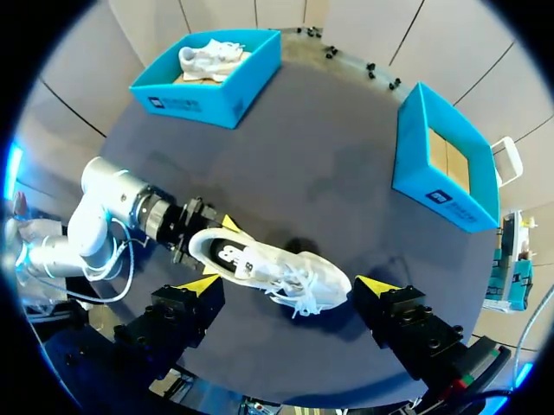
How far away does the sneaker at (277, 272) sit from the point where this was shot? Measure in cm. Estimated at 26.4 centimetres.
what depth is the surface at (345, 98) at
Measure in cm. Its depth is about 43.3 centimetres.
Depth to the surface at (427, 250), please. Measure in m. Looks like 0.367 metres.
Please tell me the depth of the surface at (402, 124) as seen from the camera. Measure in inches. The surface at (402, 124) sits about 15.7 inches away.
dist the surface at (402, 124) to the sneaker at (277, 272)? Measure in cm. I'd say 49.7 centimetres.
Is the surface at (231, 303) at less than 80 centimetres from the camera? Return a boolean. true
